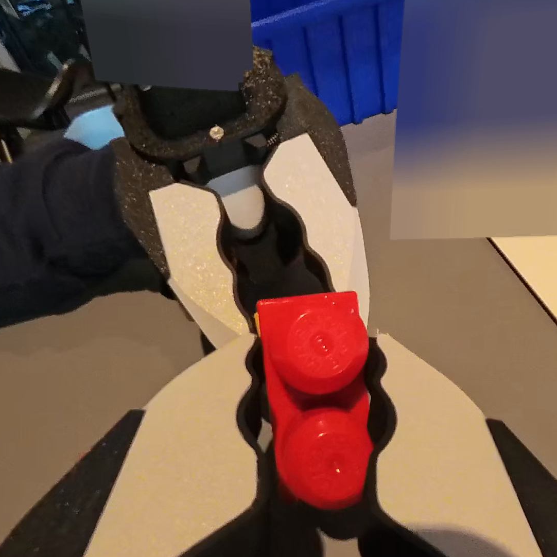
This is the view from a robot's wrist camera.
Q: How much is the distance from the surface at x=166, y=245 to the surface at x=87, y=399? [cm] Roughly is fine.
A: 14
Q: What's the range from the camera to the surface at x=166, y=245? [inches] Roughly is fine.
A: 7
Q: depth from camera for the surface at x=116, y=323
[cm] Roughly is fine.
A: 30
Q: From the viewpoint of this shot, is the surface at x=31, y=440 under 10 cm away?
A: no
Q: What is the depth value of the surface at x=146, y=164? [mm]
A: 196
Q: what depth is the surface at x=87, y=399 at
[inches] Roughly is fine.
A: 10
